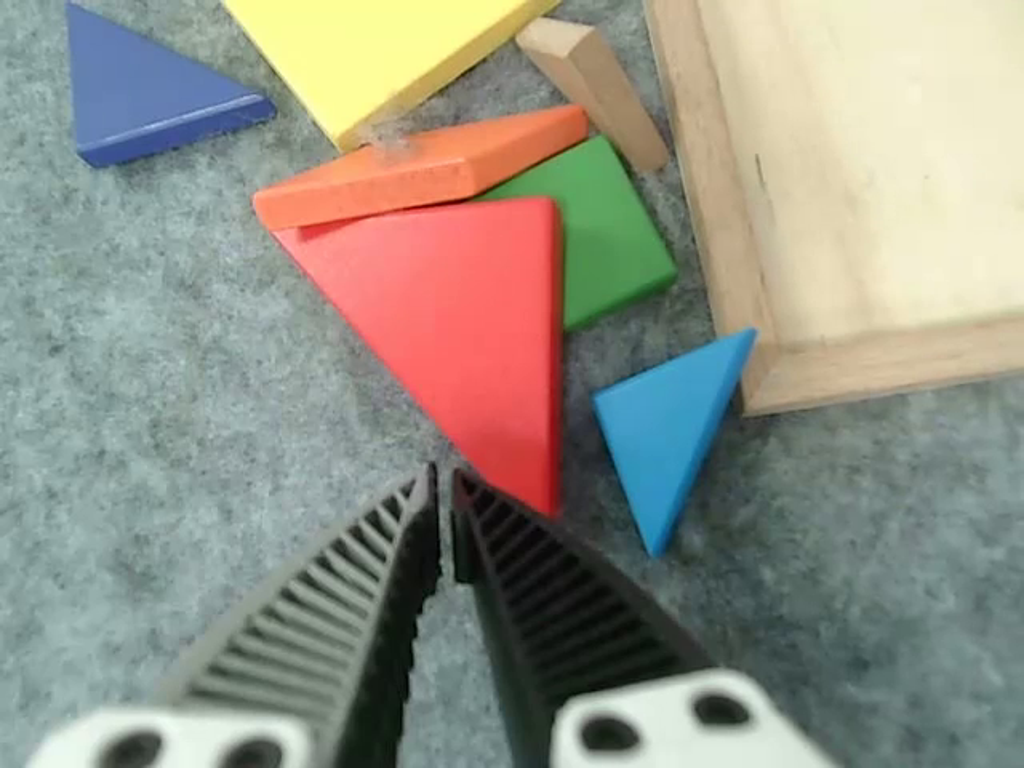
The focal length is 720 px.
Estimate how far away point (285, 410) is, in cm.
15.7
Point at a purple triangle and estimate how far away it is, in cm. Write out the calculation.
Position in the image: (146, 88)
Endpoints: (121, 161), (173, 52)
Size in pixels = sqrt((173 - 121)**2 + (161 - 52)**2) = 121 px
Real size ~ 2.8 cm
Distance = focal length * real size / size in pixels = 720 * 2.8 / 121 = 16.7 cm
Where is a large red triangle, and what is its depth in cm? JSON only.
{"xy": [456, 328], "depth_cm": 14.5}
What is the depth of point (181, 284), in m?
0.165
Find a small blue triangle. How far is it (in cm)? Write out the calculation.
Position in the image: (672, 434)
Endpoints: (594, 395), (711, 446)
Size in pixels = sqrt((711 - 594)**2 + (446 - 395)**2) = 128 px
Real size ~ 2.4 cm
Distance = focal length * real size / size in pixels = 720 * 2.4 / 128 = 13.5 cm
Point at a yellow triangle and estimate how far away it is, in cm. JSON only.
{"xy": [376, 48], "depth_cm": 16.9}
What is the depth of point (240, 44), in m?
0.177
